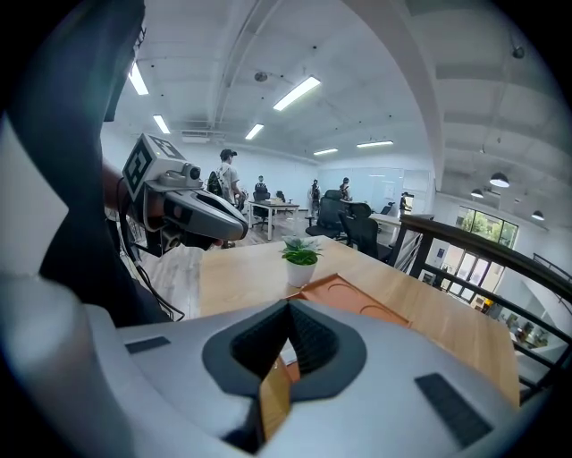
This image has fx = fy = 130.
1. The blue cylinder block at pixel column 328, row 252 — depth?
I don't see a blue cylinder block.
